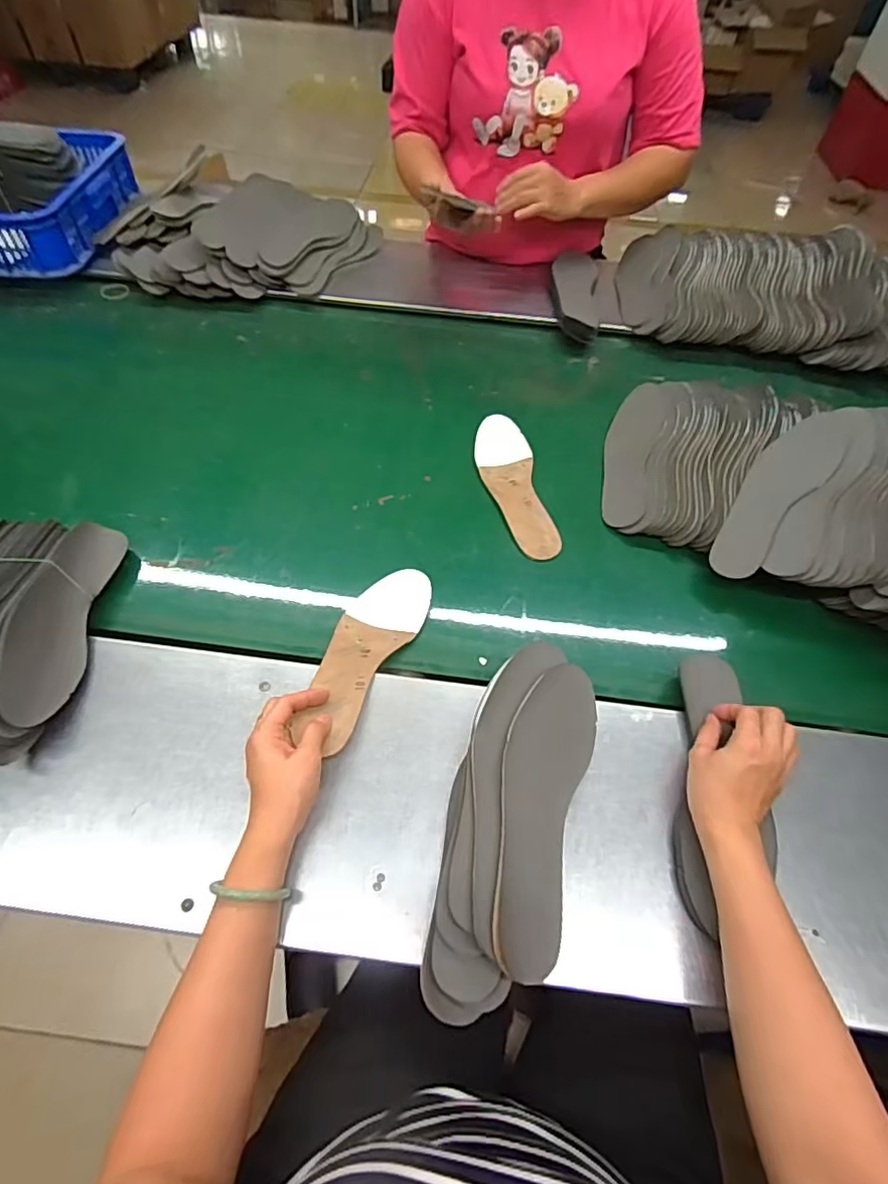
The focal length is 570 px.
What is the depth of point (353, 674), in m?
0.598
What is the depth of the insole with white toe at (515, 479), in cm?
77.1
